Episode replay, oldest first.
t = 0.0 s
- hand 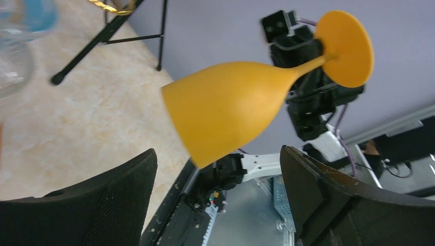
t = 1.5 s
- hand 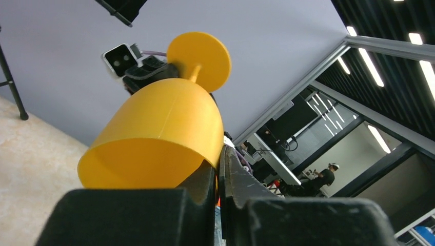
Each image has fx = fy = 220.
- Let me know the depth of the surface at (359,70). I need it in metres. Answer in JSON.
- {"estimate_m": 3.604}
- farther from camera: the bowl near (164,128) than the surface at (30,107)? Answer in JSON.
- {"estimate": false}
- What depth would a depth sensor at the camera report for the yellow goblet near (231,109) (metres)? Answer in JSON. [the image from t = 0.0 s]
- {"estimate_m": 0.160}
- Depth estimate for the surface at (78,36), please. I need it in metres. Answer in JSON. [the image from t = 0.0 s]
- {"estimate_m": 0.562}
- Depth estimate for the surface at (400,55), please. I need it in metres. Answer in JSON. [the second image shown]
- {"estimate_m": 0.612}
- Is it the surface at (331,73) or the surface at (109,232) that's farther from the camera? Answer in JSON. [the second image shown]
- {"estimate": "surface at (331,73)"}
